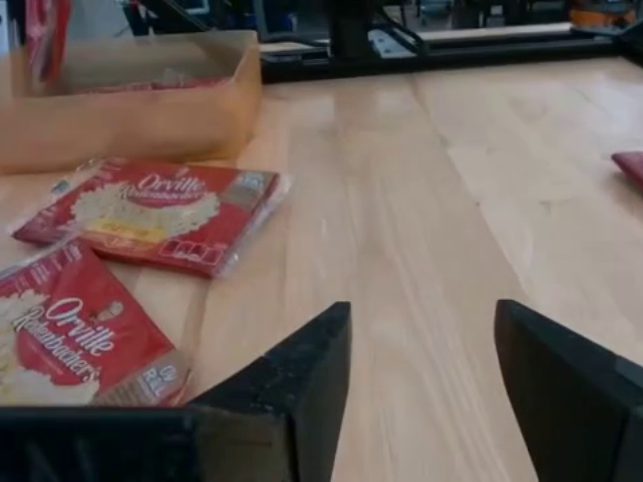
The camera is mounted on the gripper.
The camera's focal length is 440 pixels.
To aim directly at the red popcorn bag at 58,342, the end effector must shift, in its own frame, down.
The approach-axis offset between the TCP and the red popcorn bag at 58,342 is 0.09 m.
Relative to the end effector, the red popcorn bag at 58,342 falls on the left.
